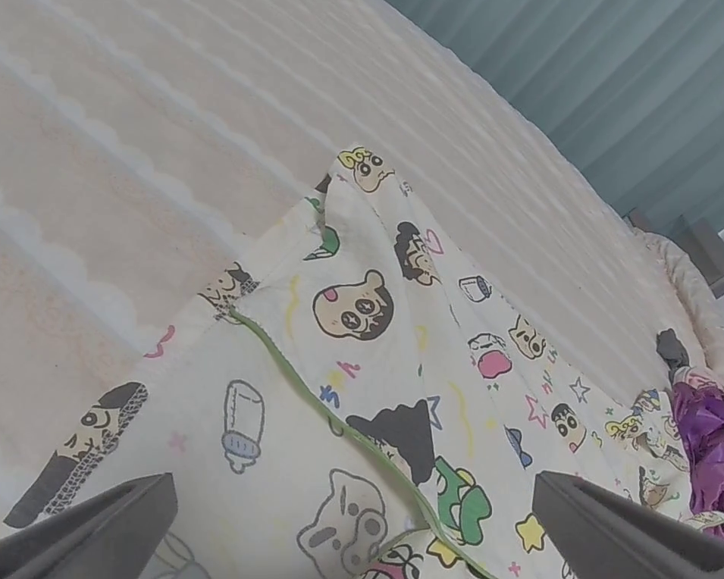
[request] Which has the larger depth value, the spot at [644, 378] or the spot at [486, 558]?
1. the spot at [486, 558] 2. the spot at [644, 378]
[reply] 2. the spot at [644, 378]
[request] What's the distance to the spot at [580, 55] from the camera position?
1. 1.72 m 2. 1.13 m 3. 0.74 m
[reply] 2. 1.13 m
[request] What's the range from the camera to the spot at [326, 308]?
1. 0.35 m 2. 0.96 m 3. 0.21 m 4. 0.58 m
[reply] 3. 0.21 m
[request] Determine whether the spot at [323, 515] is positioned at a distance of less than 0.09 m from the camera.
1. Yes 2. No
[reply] 2. No
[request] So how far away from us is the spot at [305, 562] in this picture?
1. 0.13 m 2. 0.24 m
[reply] 1. 0.13 m
